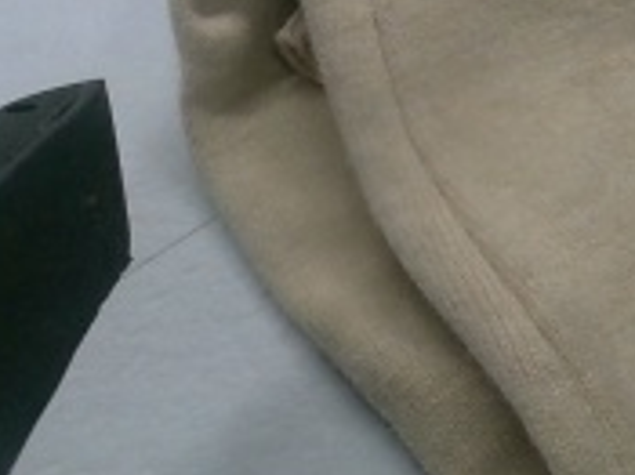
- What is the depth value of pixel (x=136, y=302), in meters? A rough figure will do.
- About 0.15 m
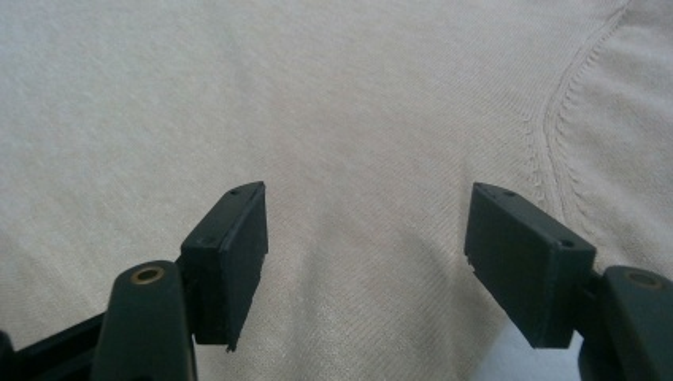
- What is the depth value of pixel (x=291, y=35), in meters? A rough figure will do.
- About 0.19 m
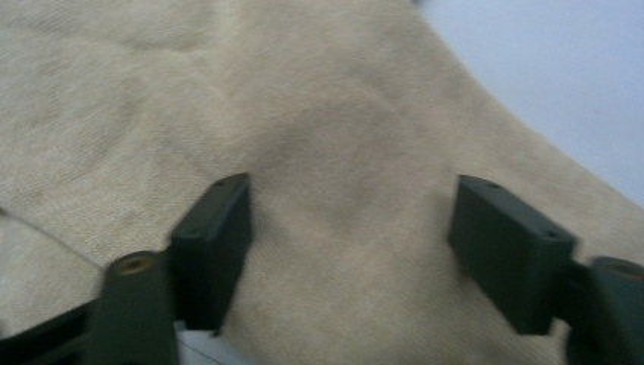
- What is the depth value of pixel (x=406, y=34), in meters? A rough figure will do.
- About 0.15 m
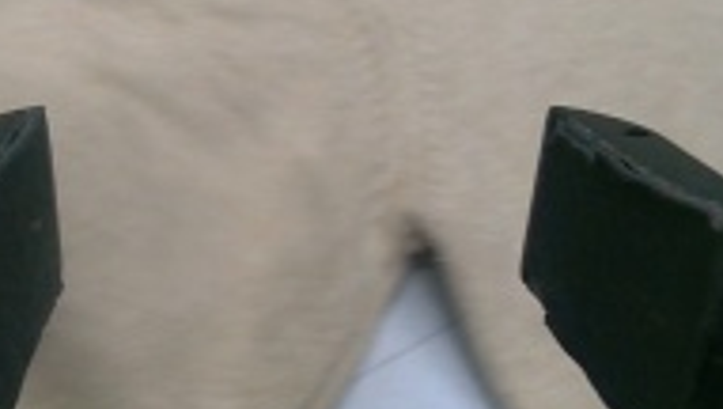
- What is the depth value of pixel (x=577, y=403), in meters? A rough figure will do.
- About 0.18 m
